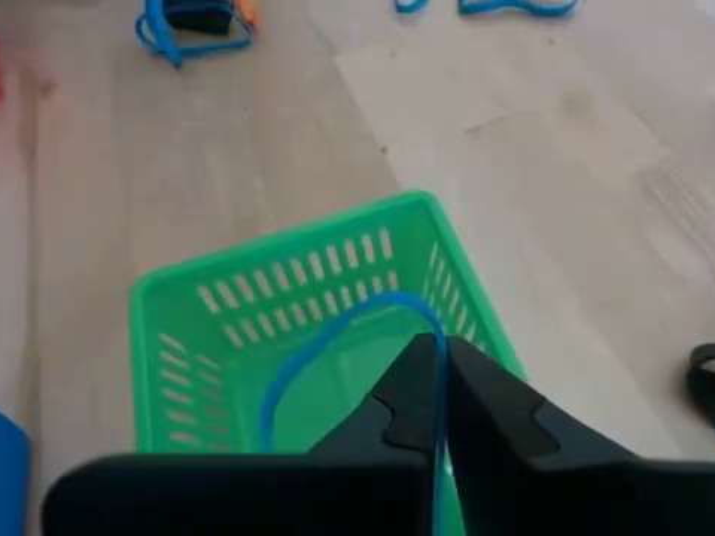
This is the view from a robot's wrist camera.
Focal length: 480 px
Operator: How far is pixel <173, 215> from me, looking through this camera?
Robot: 265 millimetres.
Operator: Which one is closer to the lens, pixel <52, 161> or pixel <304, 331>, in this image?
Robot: Pixel <304, 331>.
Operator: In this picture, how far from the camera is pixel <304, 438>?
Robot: 193 millimetres.
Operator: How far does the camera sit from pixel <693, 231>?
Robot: 216 millimetres.
